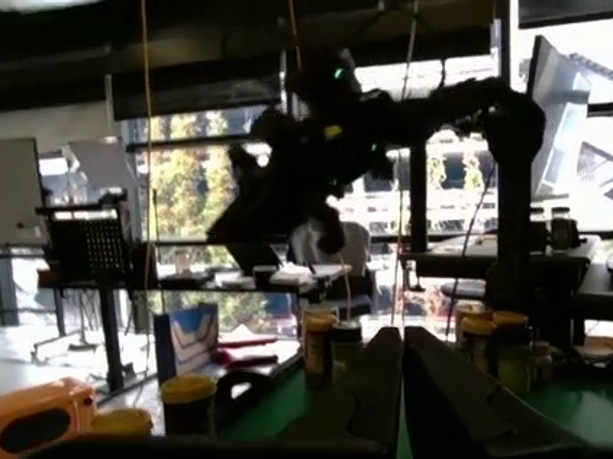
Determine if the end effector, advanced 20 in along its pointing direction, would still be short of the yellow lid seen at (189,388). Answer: no
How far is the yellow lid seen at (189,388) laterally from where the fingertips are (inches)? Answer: Best guess: 6.7 in left.
